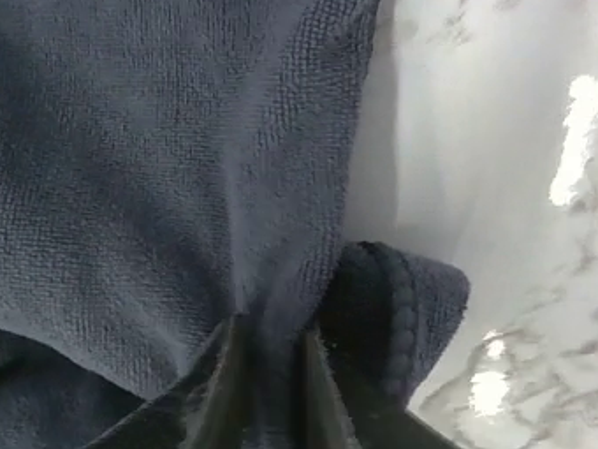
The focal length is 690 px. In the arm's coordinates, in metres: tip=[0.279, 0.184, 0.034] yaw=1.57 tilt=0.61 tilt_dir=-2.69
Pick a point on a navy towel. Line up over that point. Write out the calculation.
Navy towel: pixel (44, 60)
Spot straight below the gripper: (273, 339)
Offset right in the picture ≈ -0.066 m
Offset up in the picture ≈ 0.056 m
Picture right, in the arm's axes = (cos(yaw), sin(yaw)) = (cos(1.57), sin(1.57)) = (0.001, 1.000)
Picture up, in the arm's axes = (-sin(yaw), cos(yaw)) = (-1.000, 0.001)
Move = offset right × picture right + offset up × picture up = -0.066 × (0.001, 1.000) + 0.056 × (-1.000, 0.001) = (-0.056, -0.066) m
Goal = tip + move = (0.279, 0.184) + (-0.056, -0.066) = (0.223, 0.118) m
Length of the move = √((-0.056)² + (-0.066)²) = 0.087 m
Lined up before moving (within 0.02 m)? 0.087 ≥ 0.02, so no
